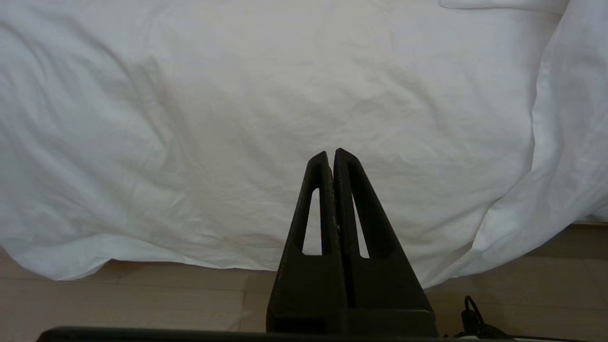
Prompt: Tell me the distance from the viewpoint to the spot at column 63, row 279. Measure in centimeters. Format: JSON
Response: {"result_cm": 58.6}

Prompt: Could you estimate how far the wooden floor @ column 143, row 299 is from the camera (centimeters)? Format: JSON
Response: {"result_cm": 77.1}

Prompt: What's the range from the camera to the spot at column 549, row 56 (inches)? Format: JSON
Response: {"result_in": 13.7}

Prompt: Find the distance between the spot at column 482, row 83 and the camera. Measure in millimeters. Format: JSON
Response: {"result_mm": 368}

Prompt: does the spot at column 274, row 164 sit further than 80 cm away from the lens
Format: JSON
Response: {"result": false}

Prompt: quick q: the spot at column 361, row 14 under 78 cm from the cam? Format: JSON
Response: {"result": true}

